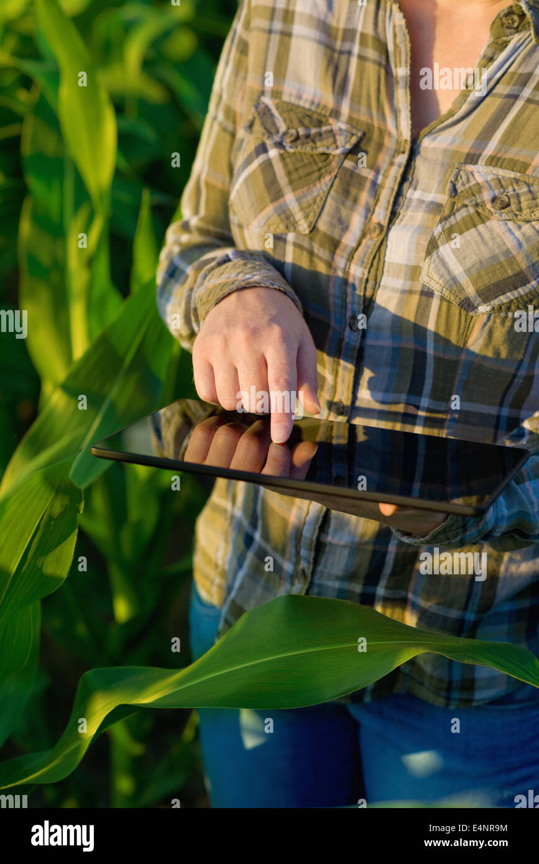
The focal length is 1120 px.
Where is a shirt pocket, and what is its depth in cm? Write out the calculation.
Position in the image: (286, 166)
Edge pixels: (250, 230), (315, 110)
Span in the image = sqrt((315 - 250)^2 + (230 - 110)^2) = 136 px
True span ≈ 9.6 cm
Distance = focal length * true span / span in the image = 1120 * 9.6 / 136 = 79.1 cm
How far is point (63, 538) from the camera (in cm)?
72.3
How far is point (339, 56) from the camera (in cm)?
78.0
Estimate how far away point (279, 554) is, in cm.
82.4
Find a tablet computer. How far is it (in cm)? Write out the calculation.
Position in the image: (321, 458)
Edge pixels: (93, 444), (508, 478)
Span in the image = sqrt((508 - 93)^2 + (478 - 444)^2) = 416 px
True span ≈ 24.4 cm
Distance = focal length * true span / span in the image = 1120 * 24.4 / 416 = 65.7 cm
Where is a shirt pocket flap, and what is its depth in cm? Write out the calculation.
Position in the image: (301, 128)
Edge pixels: (250, 115), (357, 143)
Span in the image = sqrt((357 - 250)^2 + (143 - 115)^2) = 111 px
True span ≈ 7.8 cm
Distance = focal length * true span / span in the image = 1120 * 7.8 / 111 = 78.7 cm
